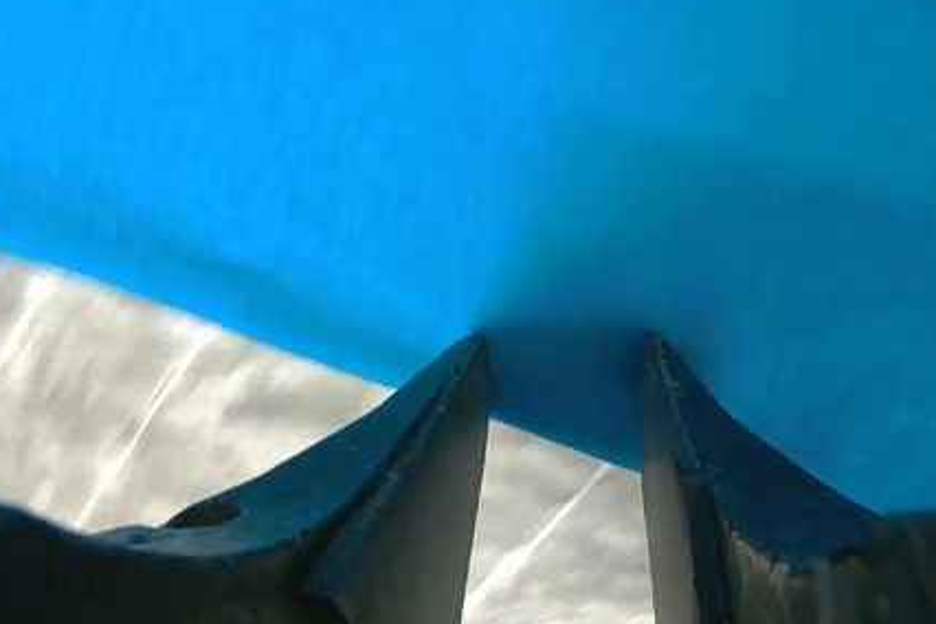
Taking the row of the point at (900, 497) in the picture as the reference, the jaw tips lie above it.
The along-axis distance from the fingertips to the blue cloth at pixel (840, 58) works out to 19 millimeters.
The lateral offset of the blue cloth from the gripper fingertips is 41 millimeters right.
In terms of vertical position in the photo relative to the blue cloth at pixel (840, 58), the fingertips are further down.
